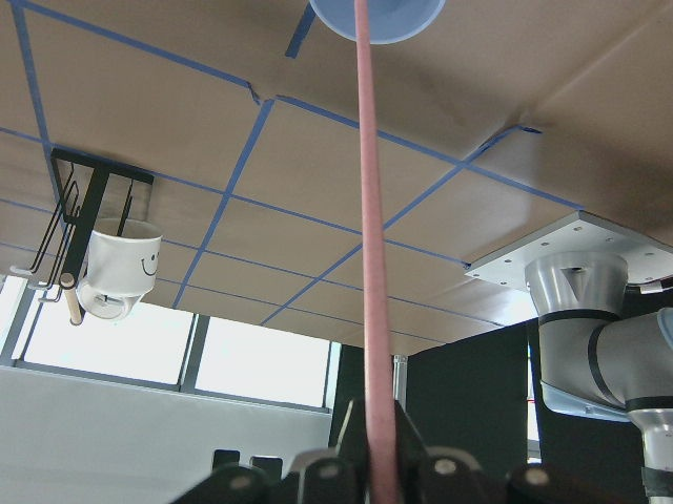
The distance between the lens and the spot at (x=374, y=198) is 7 inches.
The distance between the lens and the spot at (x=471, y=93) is 19 inches.
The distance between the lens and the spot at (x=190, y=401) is 99 inches.
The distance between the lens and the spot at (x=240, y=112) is 21 inches.
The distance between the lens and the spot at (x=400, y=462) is 5 inches.
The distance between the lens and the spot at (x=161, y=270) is 41 inches.
